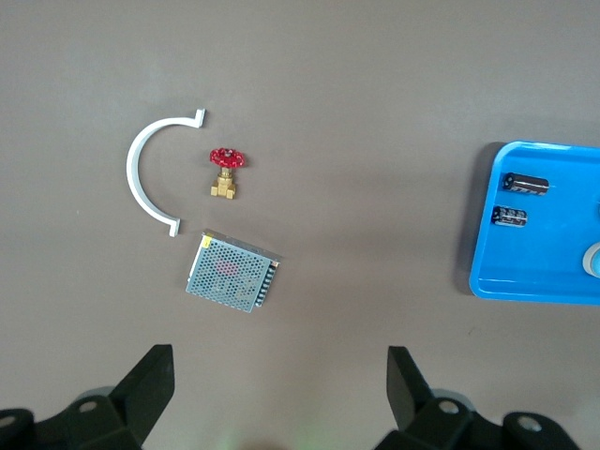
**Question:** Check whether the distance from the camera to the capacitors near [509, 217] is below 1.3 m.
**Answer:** yes

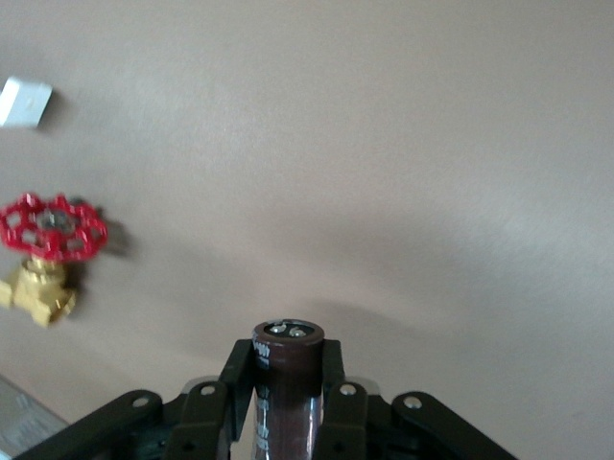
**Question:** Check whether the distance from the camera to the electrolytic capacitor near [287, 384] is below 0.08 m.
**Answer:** no

